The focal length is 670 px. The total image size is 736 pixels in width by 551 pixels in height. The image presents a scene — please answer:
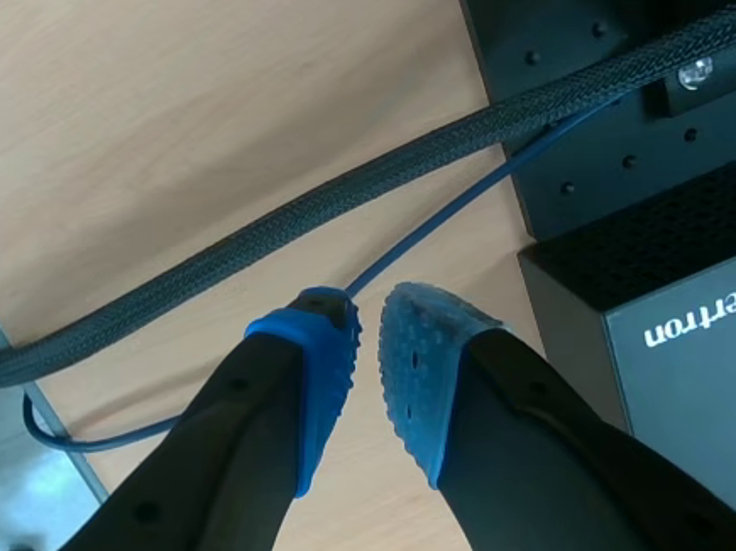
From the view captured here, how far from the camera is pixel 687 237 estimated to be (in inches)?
11.42

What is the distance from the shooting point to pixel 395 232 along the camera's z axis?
313mm

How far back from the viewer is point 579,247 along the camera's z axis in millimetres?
312

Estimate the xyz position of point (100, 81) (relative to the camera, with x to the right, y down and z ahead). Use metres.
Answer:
(-0.108, -0.079, 0.262)

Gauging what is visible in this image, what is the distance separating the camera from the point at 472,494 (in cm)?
10.1

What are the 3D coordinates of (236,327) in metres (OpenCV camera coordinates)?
(-0.063, 0.024, 0.311)

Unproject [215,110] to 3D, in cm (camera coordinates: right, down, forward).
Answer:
(-6.4, -6.9, 27.6)

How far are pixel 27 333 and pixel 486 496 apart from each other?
0.26 meters

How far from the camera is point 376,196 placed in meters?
0.28

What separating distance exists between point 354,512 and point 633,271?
193 mm

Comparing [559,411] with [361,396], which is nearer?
[559,411]

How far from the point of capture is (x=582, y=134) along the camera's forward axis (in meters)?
0.31

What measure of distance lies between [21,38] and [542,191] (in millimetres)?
233

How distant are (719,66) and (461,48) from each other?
0.368 feet

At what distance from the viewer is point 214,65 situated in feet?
0.89

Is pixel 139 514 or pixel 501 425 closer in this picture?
pixel 139 514

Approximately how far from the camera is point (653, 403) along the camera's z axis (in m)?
0.28

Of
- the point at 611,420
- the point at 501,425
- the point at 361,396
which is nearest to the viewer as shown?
the point at 501,425

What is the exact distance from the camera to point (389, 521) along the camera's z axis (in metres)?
0.37

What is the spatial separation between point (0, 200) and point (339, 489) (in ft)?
0.72

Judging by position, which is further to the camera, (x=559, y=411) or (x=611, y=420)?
(x=611, y=420)

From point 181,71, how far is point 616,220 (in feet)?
0.68

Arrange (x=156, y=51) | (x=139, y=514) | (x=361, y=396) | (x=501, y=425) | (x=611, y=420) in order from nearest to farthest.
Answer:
1. (x=139, y=514)
2. (x=501, y=425)
3. (x=156, y=51)
4. (x=611, y=420)
5. (x=361, y=396)
